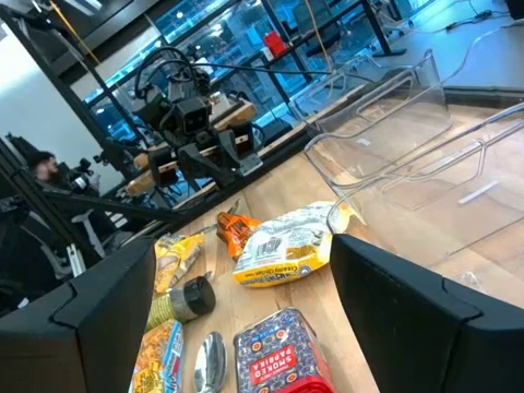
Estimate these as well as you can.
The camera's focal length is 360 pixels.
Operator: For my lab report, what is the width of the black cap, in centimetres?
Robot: 3.7 cm
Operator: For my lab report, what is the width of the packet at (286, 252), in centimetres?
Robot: 12.5 cm
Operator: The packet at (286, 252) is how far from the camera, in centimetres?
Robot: 38.8 cm
